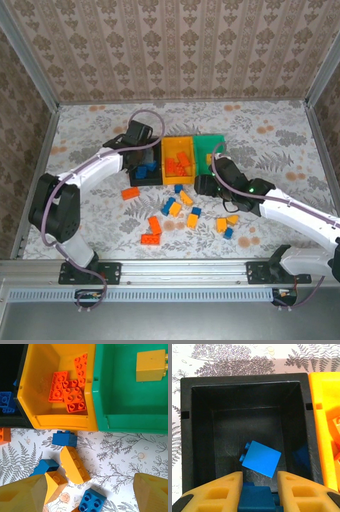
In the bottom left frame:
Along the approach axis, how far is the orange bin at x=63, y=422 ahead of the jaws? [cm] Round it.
roughly 13 cm
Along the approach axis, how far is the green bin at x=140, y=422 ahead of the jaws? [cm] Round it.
roughly 9 cm
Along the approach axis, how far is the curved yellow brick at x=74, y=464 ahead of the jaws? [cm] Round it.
roughly 9 cm
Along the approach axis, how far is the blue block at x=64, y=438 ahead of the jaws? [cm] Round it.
roughly 12 cm
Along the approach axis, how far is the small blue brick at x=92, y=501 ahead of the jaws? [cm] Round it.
roughly 6 cm
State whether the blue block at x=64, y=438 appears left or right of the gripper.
left
